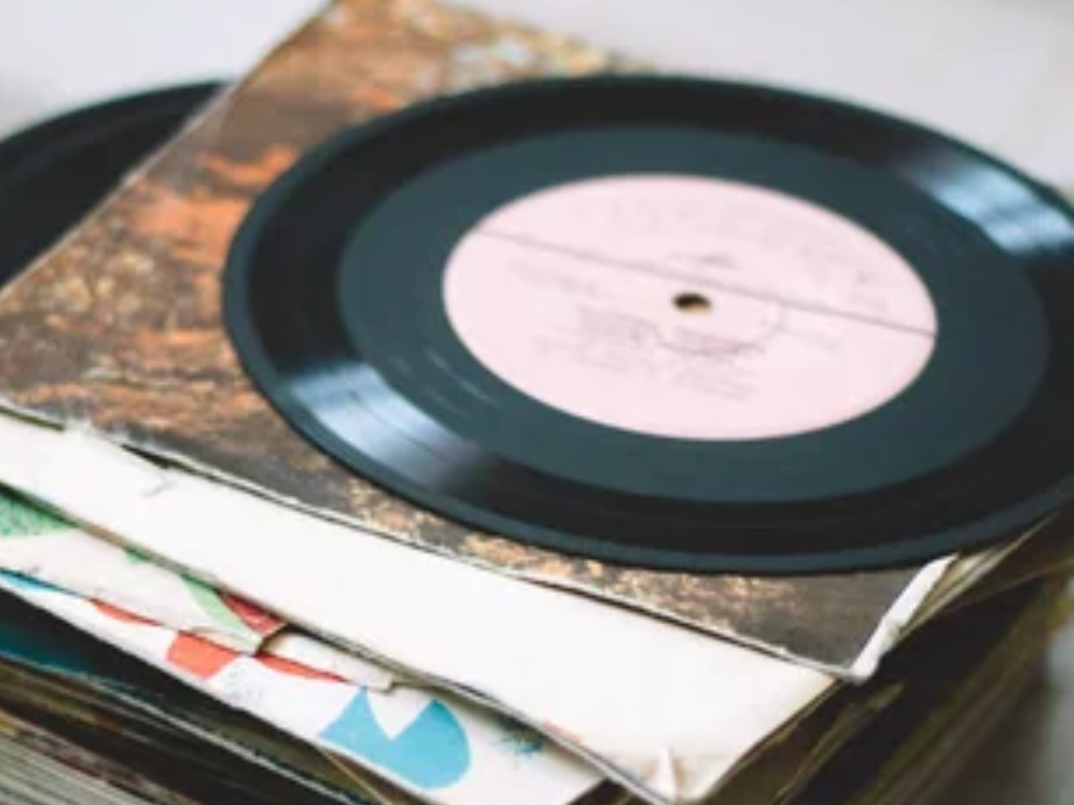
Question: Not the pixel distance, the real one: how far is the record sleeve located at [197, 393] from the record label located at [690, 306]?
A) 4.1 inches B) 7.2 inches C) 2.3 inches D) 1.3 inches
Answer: A) 4.1 inches

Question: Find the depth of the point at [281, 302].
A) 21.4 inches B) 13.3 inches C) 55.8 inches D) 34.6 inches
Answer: D) 34.6 inches

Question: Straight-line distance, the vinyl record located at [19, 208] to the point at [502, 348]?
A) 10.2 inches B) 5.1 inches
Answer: B) 5.1 inches

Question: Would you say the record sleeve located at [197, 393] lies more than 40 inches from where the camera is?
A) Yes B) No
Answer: B) No

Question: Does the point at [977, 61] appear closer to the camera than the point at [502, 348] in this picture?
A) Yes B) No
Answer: B) No

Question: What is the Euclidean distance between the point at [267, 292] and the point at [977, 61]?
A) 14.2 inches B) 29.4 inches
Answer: A) 14.2 inches

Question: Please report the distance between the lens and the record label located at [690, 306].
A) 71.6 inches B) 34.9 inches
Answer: B) 34.9 inches

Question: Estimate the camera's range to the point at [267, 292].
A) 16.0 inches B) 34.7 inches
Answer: B) 34.7 inches

